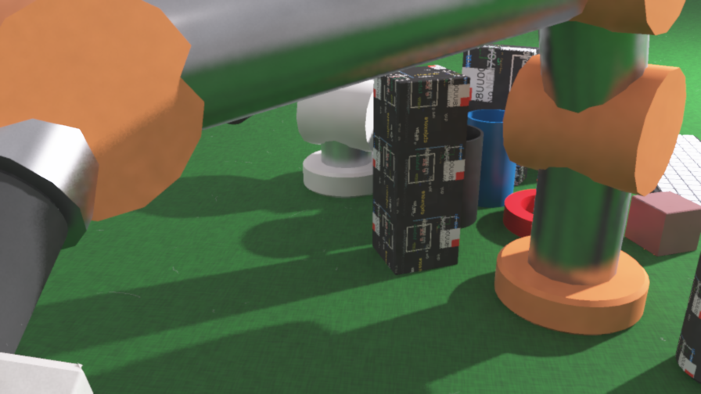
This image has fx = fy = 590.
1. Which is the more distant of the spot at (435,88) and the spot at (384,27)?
The spot at (435,88).
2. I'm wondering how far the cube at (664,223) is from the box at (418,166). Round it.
0.27 meters.
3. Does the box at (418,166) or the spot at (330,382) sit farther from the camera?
The box at (418,166).
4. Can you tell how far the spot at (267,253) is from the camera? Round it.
0.65 meters.
